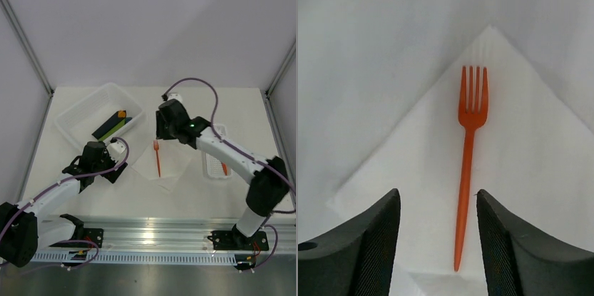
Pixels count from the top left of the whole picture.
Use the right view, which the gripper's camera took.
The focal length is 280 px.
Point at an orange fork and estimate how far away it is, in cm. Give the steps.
Location: (466, 168)
Edge pixels: (458, 269), (477, 66)
Size in pixels = √((477 - 458)² + (269 - 66)²) = 204 px
Real size ≈ 18.3 cm
Depth = focal length · real size / size in pixels = 280 · 18.3 / 204 = 25.1 cm
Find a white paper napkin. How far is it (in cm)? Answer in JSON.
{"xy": [545, 168], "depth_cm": 23.2}
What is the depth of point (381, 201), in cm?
12.2
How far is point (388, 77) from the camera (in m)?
0.236
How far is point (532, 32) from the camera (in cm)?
21.3
